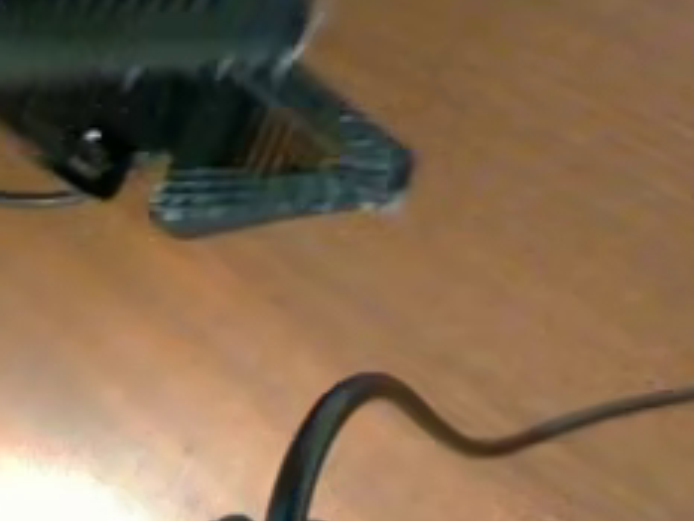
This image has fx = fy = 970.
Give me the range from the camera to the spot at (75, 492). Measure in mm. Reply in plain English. The depth of the spot at (75, 492) is 585 millimetres.
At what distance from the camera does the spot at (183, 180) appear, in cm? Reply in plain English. From where the picture was taken, the spot at (183, 180) is about 27.8 centimetres away.
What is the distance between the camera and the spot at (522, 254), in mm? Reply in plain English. The spot at (522, 254) sits 515 millimetres from the camera.
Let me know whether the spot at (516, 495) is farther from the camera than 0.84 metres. No
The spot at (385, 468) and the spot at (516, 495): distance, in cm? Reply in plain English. The straight-line distance between the spot at (385, 468) and the spot at (516, 495) is 6.9 centimetres.
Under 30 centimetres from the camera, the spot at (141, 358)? No
